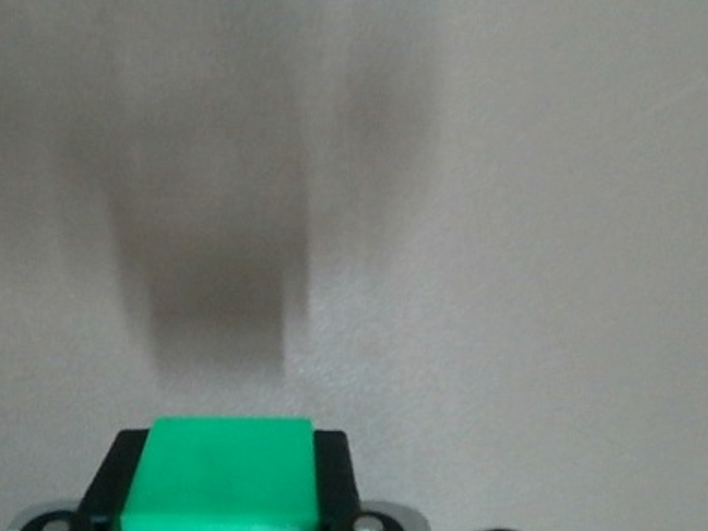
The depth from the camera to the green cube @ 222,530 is 11.7 centimeters.
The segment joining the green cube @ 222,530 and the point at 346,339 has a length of 9.0 centimeters.
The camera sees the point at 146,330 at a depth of 19.4 centimeters.
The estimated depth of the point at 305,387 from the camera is 20.5 centimeters.
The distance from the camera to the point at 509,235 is 19.8 centimeters.
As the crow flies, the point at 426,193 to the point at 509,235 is 2.6 centimeters.
